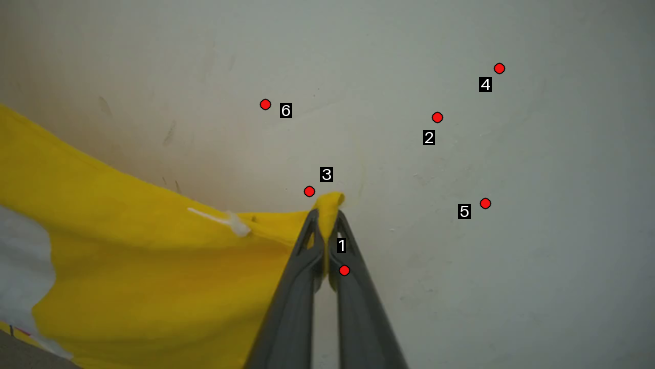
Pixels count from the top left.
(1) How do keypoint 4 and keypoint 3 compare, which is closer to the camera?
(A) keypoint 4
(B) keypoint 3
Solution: A
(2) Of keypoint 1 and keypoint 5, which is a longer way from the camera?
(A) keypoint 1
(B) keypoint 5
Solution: B
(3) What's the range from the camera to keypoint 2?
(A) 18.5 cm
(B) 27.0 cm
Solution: A
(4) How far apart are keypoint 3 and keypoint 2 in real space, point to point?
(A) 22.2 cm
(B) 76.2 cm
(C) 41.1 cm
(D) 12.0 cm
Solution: D
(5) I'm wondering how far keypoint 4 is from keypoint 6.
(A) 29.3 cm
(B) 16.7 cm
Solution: B
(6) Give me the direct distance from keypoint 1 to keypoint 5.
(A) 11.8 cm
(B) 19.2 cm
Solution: B
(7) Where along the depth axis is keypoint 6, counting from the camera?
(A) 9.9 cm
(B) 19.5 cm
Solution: B
